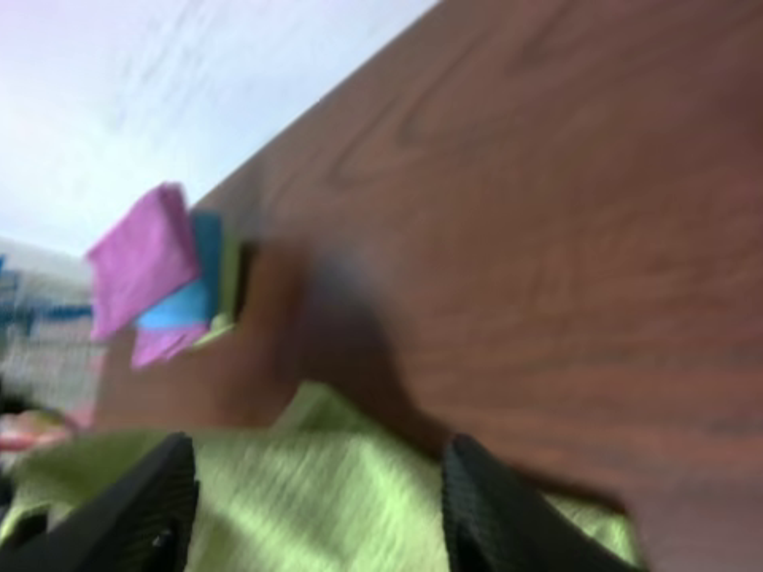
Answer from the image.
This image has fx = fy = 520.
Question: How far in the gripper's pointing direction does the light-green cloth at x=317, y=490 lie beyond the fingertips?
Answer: Still 14.8cm.

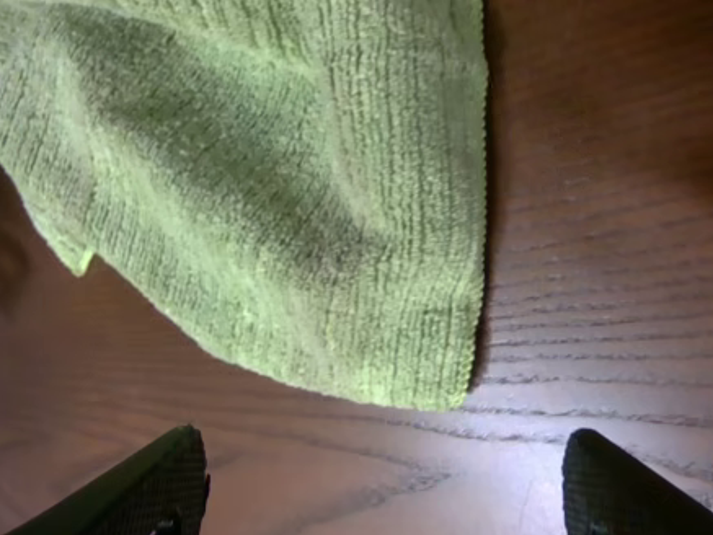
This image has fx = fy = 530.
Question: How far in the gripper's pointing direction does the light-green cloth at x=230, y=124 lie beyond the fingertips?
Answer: Still 13.0cm.

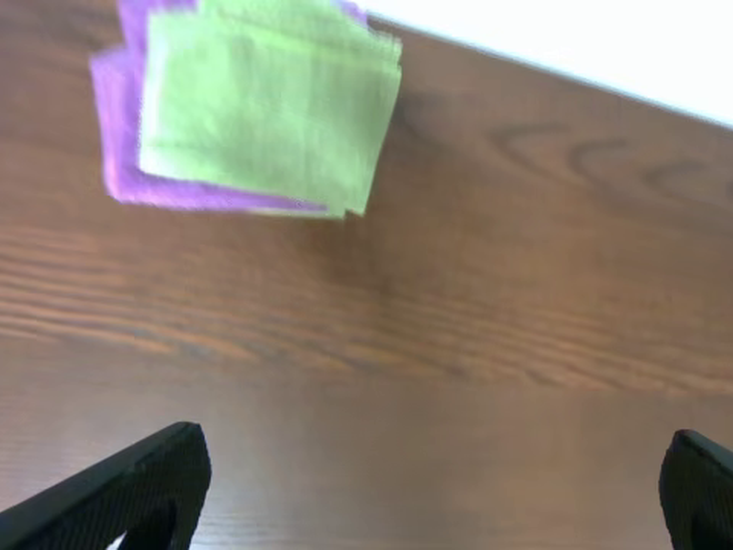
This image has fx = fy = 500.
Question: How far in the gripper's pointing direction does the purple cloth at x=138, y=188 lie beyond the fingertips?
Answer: Still 25.9cm.

